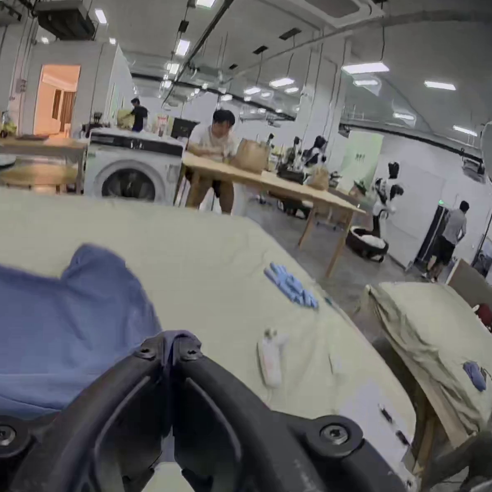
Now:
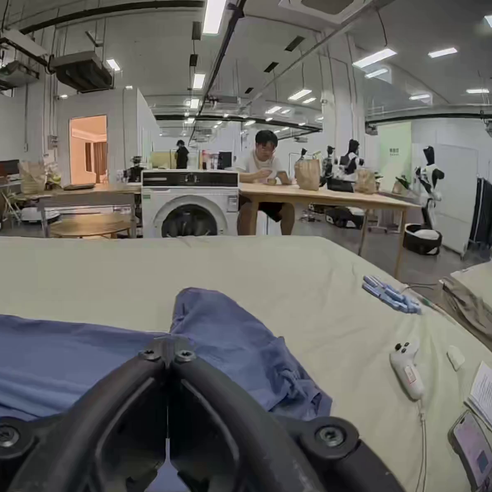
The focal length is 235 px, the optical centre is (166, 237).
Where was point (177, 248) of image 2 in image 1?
[101, 208]
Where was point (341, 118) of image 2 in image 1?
[316, 114]
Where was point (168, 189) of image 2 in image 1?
[113, 151]
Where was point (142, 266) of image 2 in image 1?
[64, 220]
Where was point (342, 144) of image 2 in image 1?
[309, 138]
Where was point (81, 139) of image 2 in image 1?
[52, 85]
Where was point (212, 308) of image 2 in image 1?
[99, 263]
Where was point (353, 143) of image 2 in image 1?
[320, 139]
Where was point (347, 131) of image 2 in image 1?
[319, 127]
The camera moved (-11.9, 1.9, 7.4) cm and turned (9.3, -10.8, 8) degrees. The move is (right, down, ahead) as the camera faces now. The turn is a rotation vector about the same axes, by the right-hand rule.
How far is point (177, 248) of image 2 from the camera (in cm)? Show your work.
Same point in image 1: (101, 208)
Lens distortion: small
With the camera's turn undone = (101, 208) rotated by (-9.3, 10.8, -8) degrees = (146, 253)
Shift in x = 146 - 177 = -31 px
Pixels from centre = 146 - 166 = -20 px
Depth = (focal length × move right - pixels from centre × move ahead) / shift = (235 × (-11.9) - (-20) × 7.4) / (-31) = (-2796.5 - (-148)) / (-31) = -2648.5 / (-31) = 85.4 cm
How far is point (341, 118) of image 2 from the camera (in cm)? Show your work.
Same point in image 1: (316, 114)
Lens distortion: too large to triangulate
Depth by eye ≈ 452.0 cm
